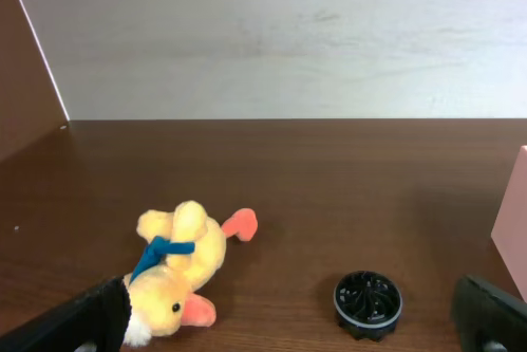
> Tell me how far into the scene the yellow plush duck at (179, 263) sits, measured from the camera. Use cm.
The depth is 27.0 centimetres.
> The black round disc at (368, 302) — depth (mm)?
Somewhere near 262 millimetres.
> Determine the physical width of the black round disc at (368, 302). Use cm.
Roughly 5.0 centimetres.
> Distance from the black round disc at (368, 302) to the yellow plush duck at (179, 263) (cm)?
The distance is about 15.0 centimetres.
